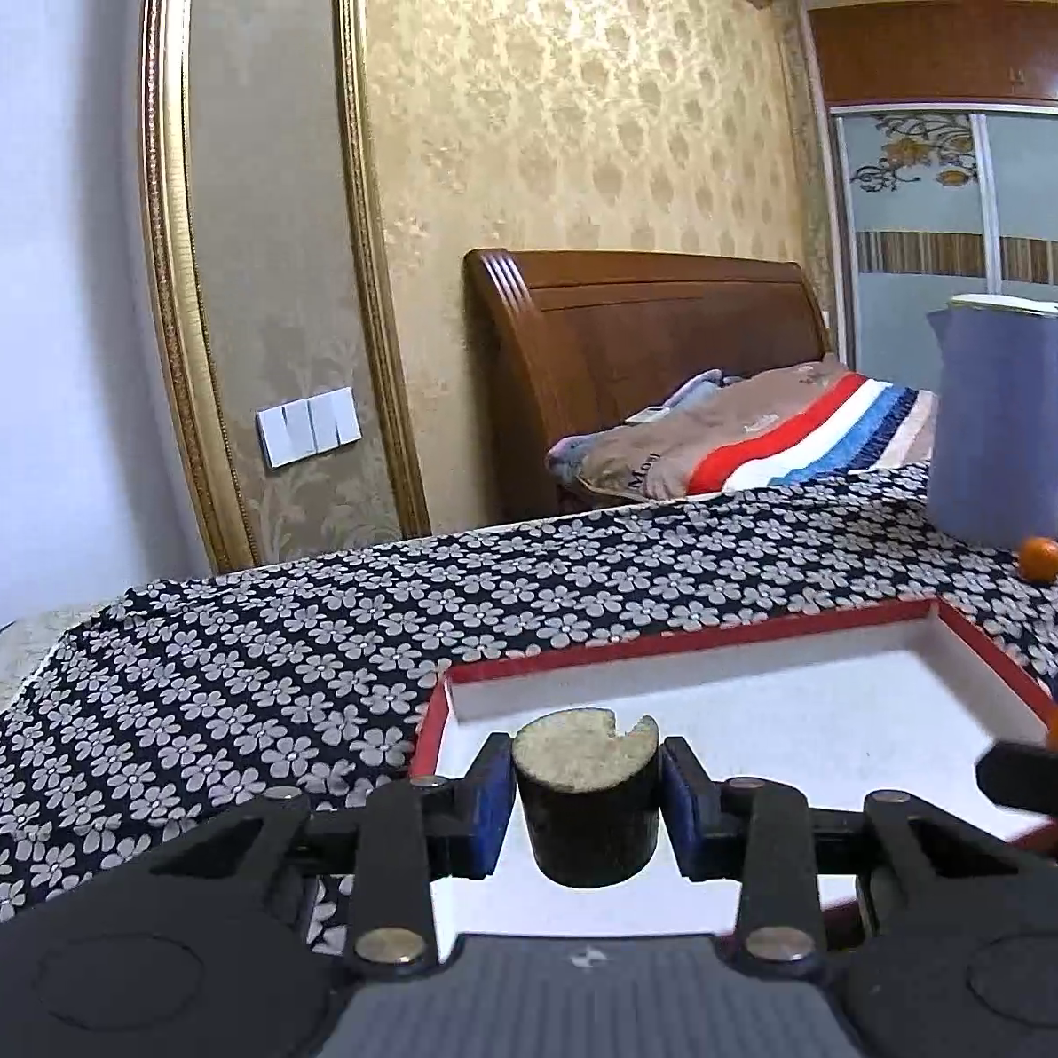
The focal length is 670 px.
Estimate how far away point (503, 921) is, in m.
0.251
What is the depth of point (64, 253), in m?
0.632
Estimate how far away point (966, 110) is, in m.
2.336
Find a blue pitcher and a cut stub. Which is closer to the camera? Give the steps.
Blue pitcher: at (1004, 474), depth ≈ 51.6 cm
Cut stub: at (585, 775), depth ≈ 13.4 cm
Comparison: 13.4 < 51.6
Closer: cut stub
